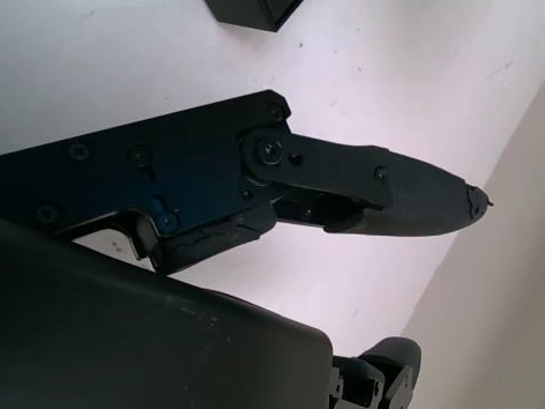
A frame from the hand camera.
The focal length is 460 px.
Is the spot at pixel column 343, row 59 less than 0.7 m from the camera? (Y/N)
Y.
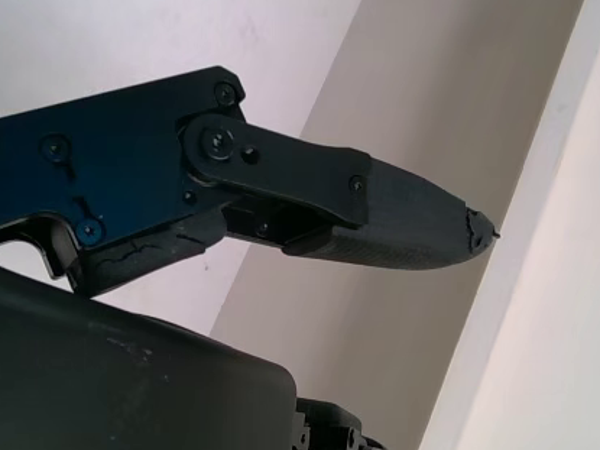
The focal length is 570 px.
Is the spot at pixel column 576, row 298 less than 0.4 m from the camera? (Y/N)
N.
